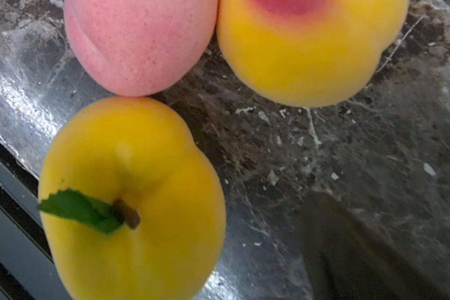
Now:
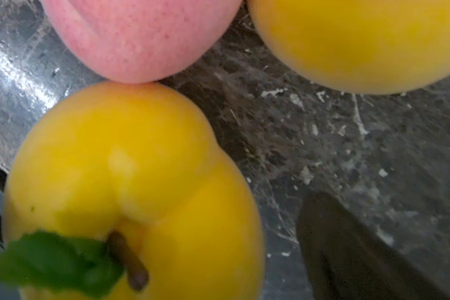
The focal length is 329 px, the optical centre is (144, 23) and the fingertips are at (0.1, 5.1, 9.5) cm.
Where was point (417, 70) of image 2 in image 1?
[329, 88]
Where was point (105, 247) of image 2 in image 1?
[112, 208]
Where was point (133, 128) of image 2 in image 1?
[132, 125]
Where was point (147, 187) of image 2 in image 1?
[142, 165]
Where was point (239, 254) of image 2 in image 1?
[204, 214]
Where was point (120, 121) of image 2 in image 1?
[123, 121]
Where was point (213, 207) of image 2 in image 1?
[187, 181]
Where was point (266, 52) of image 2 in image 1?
[236, 77]
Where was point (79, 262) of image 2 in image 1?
[94, 213]
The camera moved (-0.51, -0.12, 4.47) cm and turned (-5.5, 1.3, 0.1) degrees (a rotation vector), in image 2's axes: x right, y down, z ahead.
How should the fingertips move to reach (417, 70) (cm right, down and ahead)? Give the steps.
Same point in image 1: (329, 88)
Lens distortion: small
With the camera's turn undone = (329, 88) rotated by (5.5, -1.3, -0.1) degrees = (317, 55)
Shift in x = 317 - 417 = -100 px
Pixels from centre = 317 - 144 = 173 px
Depth = (focal length × move right - pixels from centre × move ahead) / shift = (329 × (-0.51) - 173 × 4.47) / (-100) = (-167.79 - 773.31) / (-100) = -941.1 / (-100) = 9.4 cm
Right of the camera = (x - centre x) × depth / focal length = (417 - 144) × 9.4 / 329 = 7.8 cm
Down from the camera = (y - centre y) × depth / focal length = (70 - 23) × 9.4 / 329 = 1.3 cm
Offset = (right, down, depth) - fingertips = (7.8, 1.3, 9.4) - (0.1, 5.1, 9.5) = (7.7, -3.8, -0.1) cm
Between the fingers? no
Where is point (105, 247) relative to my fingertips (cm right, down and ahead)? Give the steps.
Same point in image 1: (112, 208)
Lens distortion: small
With the camera's turn undone = (112, 208) rotated by (5.5, -1.3, -0.1) degrees = (106, 169)
Shift in y = 169 - 247 = -78 px
Pixels from centre = 169 - 23 = 146 px
Depth = (focal length × move down - pixels from centre × move ahead) / shift = (329 × (-0.12) - 146 × 4.47) / (-78) = (-39.48 - 652.62) / (-78) = -692.1 / (-78) = 8.9 cm
Right of the camera ≈ -1.1 cm
Down from the camera ≈ 5.6 cm
Offset = (right, down, depth) - fingertips = (-1.1, 5.6, 8.9) - (0.1, 5.1, 9.5) = (-1.2, 0.5, -0.6) cm
Between the fingers? yes
